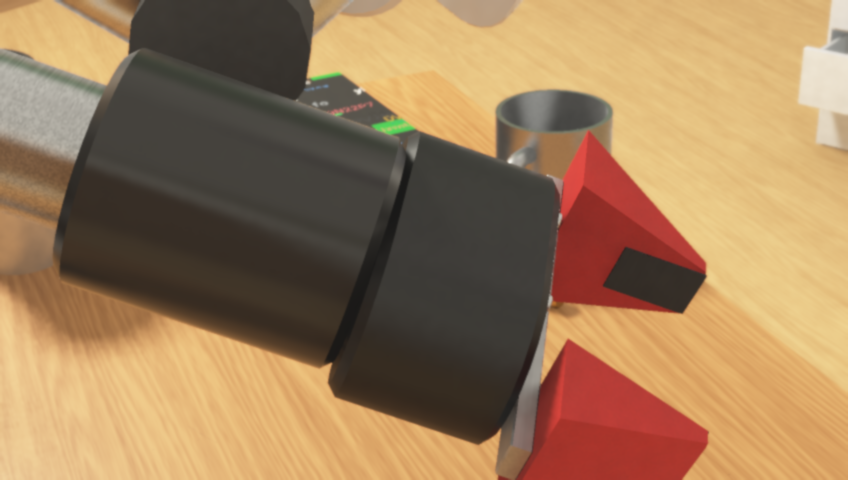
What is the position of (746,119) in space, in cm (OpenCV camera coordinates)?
(69.0, -25.8, 290.9)

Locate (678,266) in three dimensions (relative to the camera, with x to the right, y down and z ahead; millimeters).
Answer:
(75, 8, 402)

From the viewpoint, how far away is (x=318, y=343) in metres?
0.35

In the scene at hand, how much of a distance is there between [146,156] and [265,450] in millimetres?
315

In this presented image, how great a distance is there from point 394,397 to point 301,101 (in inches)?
25.74

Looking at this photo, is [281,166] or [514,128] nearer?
[281,166]

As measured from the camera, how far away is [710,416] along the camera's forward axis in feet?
2.11

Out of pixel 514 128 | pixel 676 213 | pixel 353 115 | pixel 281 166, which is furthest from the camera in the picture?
pixel 676 213

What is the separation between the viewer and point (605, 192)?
39.4cm

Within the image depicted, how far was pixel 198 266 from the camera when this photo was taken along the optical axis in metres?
0.34

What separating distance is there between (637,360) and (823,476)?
11.9 centimetres

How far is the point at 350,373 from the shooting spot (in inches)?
13.56

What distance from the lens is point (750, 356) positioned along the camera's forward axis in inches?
27.08

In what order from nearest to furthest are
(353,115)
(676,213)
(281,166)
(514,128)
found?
1. (281,166)
2. (514,128)
3. (353,115)
4. (676,213)

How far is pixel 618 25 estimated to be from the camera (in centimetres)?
348.0

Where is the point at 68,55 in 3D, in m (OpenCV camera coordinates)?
(-0.889, -0.461, 3.398)

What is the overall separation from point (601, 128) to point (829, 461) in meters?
0.24

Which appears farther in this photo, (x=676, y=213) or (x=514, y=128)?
(x=676, y=213)

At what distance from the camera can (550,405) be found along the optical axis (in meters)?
0.34

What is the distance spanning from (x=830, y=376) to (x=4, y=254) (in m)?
1.52

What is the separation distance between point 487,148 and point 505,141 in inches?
5.95

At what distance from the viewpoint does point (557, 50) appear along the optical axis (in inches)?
130.98

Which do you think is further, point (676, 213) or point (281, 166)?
point (676, 213)
